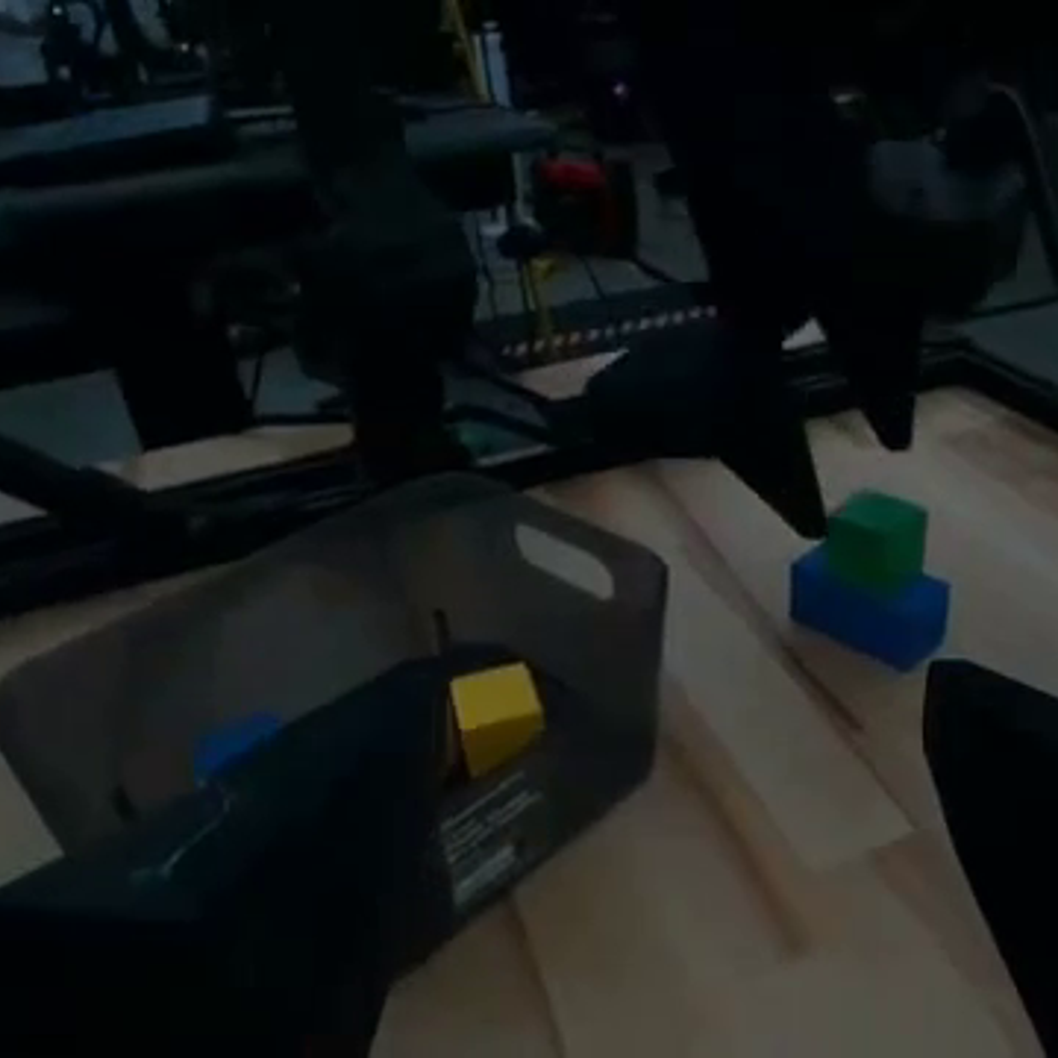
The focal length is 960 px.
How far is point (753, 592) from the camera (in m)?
0.448
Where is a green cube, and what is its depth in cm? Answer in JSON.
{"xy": [877, 524], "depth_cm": 37.7}
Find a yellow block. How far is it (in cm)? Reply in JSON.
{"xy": [492, 695], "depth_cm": 34.1}
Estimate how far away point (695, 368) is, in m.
0.294
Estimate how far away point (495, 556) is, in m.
0.398
